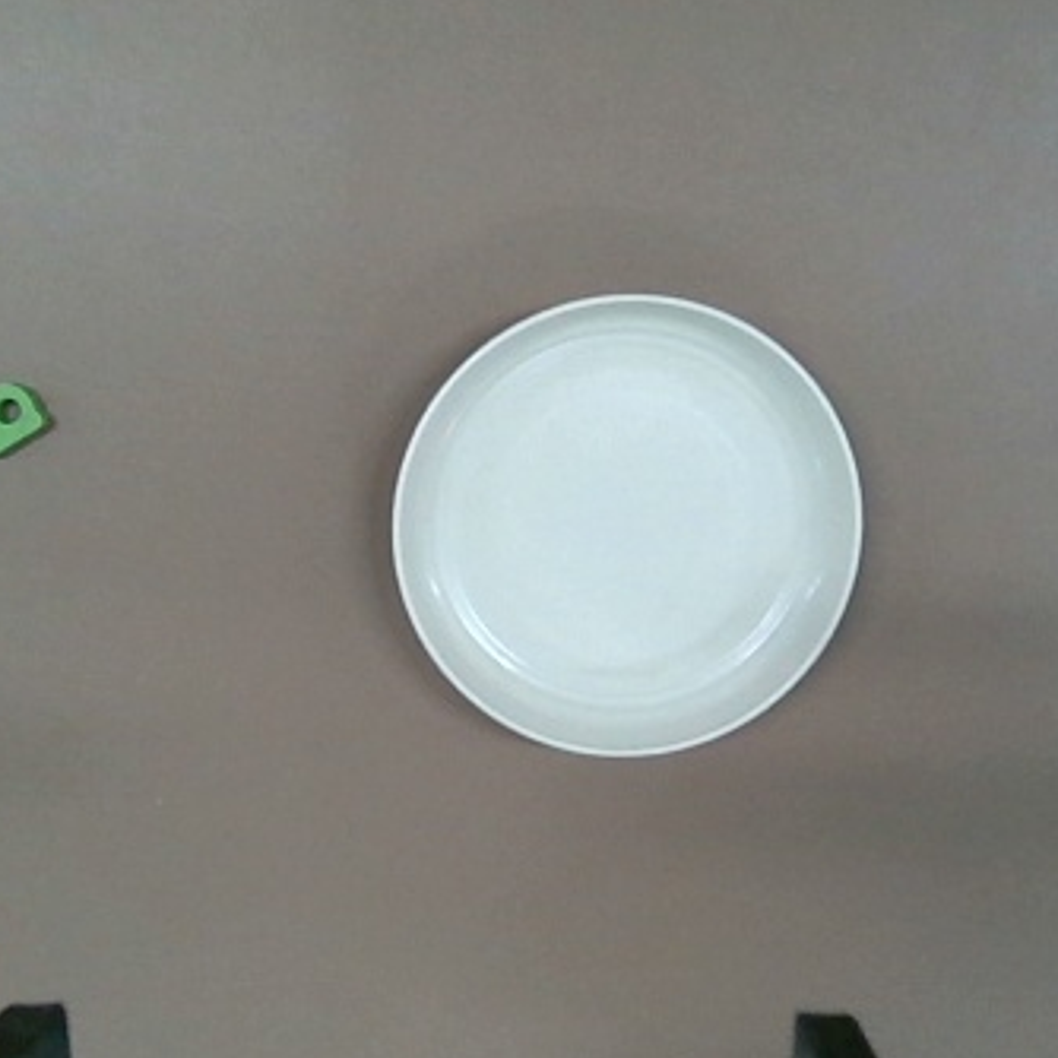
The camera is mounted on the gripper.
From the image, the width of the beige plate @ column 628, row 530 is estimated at 0.20 meters.
